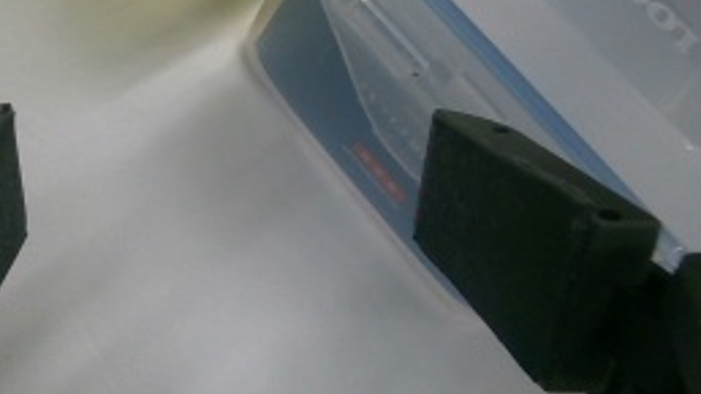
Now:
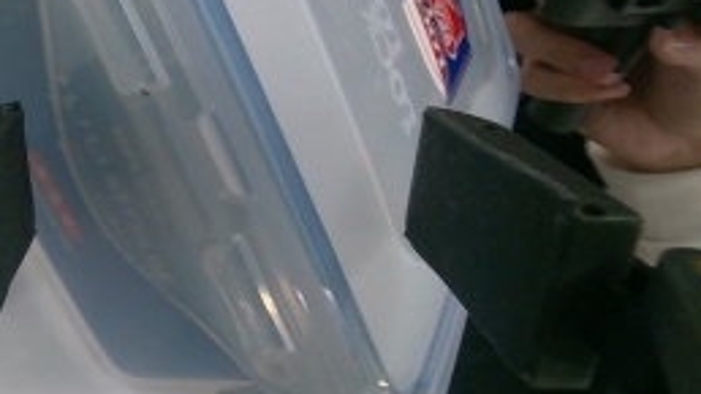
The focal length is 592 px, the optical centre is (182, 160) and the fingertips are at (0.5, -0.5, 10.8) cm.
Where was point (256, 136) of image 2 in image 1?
[497, 77]
